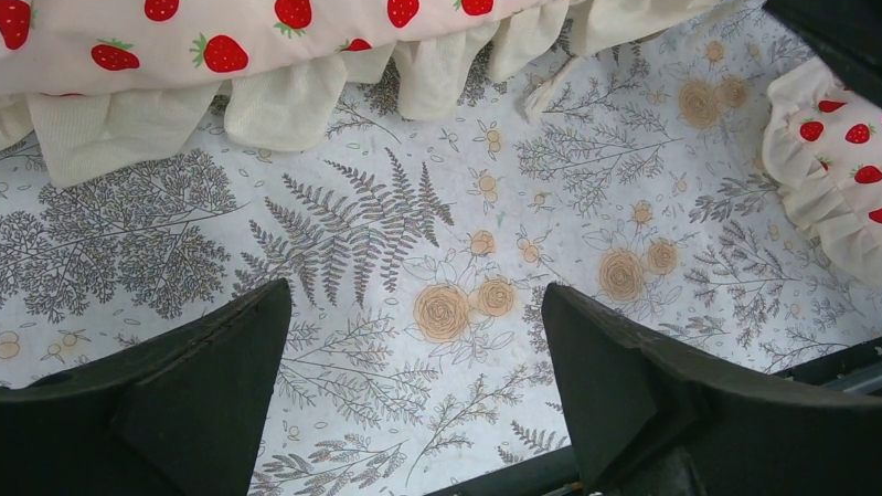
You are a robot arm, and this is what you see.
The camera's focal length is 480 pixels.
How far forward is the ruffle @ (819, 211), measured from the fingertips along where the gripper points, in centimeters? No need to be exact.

Roughly 19 cm ahead of the tips.

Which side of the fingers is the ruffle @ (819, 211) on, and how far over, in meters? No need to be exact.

It's 0.34 m to the right.

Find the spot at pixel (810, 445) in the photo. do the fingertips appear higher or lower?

In the photo, the fingertips appear higher than the spot at pixel (810, 445).

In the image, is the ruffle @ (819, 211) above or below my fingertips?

The ruffle @ (819, 211) appears above the fingertips in the image.

